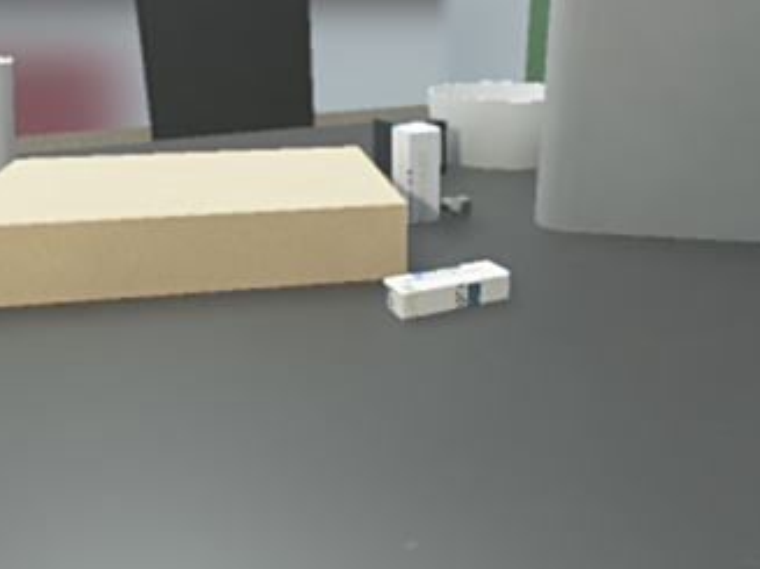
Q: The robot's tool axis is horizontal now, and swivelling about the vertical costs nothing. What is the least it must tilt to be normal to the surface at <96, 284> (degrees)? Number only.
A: 0
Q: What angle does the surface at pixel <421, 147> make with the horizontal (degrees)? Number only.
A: 90
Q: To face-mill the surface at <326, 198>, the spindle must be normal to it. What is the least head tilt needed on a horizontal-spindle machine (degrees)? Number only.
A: 88
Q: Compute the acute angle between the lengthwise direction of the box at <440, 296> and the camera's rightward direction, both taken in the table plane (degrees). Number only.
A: 26
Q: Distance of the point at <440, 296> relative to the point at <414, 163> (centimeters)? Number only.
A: 14
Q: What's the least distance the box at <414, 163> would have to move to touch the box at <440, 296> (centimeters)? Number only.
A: 11
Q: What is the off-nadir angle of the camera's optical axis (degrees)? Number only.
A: 69
